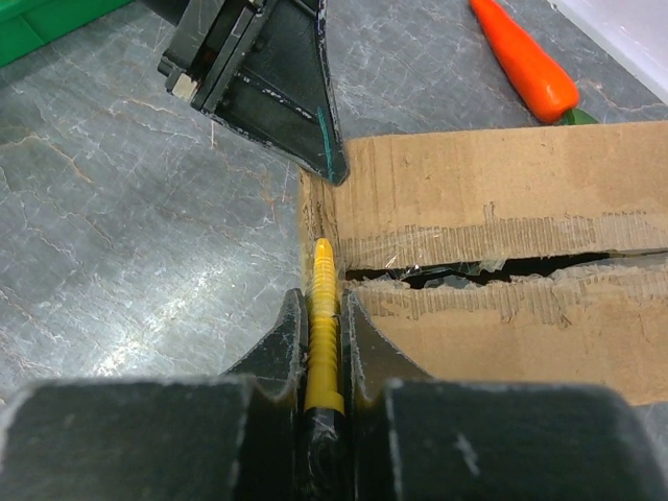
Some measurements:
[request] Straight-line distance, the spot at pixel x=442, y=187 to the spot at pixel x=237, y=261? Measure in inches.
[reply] 8.6 in
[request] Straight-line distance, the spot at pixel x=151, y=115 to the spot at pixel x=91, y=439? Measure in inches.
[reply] 17.0 in
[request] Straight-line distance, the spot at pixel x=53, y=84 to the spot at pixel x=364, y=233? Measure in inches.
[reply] 15.1 in
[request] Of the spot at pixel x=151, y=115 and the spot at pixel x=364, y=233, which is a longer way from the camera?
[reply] the spot at pixel x=151, y=115
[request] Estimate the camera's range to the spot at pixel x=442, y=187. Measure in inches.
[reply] 8.7 in
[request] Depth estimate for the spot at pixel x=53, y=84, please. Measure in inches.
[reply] 15.9 in
